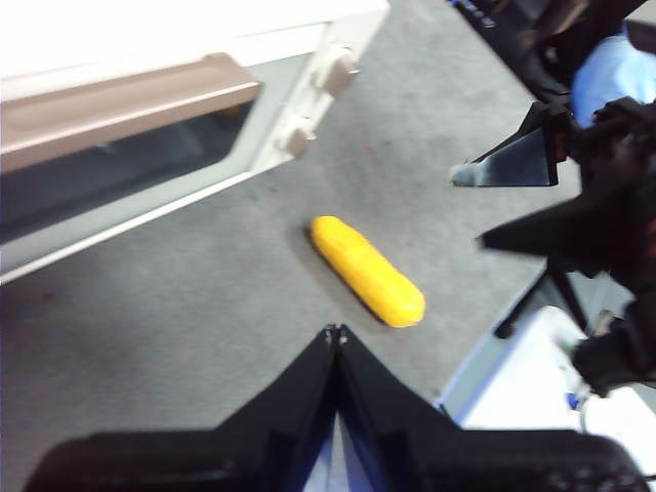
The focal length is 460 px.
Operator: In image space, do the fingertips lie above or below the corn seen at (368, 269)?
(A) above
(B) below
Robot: B
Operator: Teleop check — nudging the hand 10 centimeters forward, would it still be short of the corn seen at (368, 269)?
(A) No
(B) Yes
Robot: B
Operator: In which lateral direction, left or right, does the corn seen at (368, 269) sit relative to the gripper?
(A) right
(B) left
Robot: A
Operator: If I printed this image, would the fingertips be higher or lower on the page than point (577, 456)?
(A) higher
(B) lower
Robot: A
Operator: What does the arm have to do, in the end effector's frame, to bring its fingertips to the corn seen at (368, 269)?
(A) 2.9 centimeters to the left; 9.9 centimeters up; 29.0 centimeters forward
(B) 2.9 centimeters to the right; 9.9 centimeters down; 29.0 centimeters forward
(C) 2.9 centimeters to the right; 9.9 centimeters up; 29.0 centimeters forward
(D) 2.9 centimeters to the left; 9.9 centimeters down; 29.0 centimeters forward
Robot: B
